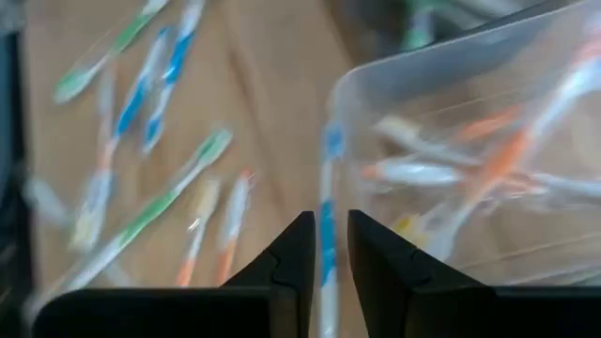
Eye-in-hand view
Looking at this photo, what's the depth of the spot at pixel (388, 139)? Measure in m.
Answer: 0.247 m
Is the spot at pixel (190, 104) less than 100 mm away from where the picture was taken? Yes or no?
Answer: no
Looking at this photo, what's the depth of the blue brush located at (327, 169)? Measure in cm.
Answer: 24.9 cm
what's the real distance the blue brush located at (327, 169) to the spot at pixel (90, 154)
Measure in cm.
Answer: 21.8 cm
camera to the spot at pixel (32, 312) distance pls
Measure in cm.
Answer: 24.2 cm
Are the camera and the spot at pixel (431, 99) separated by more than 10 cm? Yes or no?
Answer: yes
